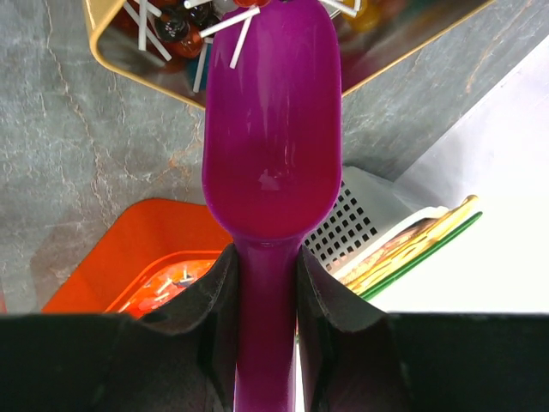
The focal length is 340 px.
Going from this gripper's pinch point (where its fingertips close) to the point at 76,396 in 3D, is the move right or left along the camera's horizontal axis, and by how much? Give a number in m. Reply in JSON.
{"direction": "left", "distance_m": 0.016}

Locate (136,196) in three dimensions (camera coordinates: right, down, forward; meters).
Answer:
(-0.102, -0.008, 0.251)

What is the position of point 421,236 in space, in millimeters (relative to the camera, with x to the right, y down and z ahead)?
(163, 33, 367)

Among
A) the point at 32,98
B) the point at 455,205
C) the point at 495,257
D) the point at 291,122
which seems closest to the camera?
the point at 291,122

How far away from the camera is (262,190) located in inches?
4.46

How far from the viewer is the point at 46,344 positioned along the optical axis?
0.107 feet

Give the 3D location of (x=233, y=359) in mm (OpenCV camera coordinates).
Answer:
(-13, 49, 107)

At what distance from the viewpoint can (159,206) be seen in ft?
0.861

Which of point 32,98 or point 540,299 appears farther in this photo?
point 540,299

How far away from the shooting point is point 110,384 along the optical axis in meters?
0.034

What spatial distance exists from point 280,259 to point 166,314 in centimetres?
5.0

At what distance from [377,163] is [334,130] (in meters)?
0.349

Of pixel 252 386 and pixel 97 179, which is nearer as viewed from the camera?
pixel 252 386

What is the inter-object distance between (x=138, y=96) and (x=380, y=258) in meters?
0.303

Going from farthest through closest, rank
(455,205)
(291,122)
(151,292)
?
(455,205) > (151,292) > (291,122)

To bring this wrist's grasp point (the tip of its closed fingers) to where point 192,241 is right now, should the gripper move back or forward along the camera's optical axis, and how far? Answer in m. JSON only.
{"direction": "forward", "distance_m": 0.111}

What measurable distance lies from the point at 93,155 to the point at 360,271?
30.8 centimetres

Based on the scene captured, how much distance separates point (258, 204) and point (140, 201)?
0.570 feet

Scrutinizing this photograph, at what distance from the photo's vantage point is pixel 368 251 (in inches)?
12.93

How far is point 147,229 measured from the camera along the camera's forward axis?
0.808 ft

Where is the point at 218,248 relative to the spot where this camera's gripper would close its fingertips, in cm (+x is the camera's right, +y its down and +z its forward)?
(-4.3, 1.4, 12.9)

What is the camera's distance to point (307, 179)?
11.5cm

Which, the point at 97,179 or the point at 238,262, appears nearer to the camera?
the point at 238,262

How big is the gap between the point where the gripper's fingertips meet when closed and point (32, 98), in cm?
13.3

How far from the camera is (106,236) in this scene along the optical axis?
0.265m

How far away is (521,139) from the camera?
0.438 metres
